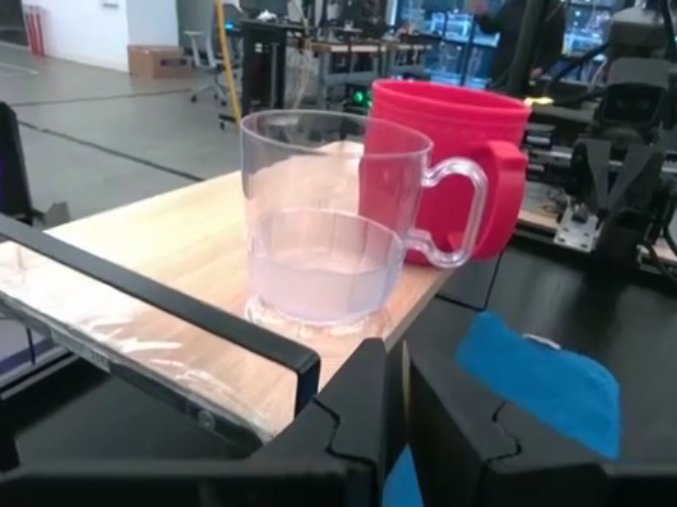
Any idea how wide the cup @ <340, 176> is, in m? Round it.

0.09 m

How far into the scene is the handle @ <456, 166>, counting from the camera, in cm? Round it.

It's about 19 cm away.

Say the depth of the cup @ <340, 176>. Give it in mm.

I'd estimate 163 mm.

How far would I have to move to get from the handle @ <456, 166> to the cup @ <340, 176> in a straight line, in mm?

Looks like 51 mm.

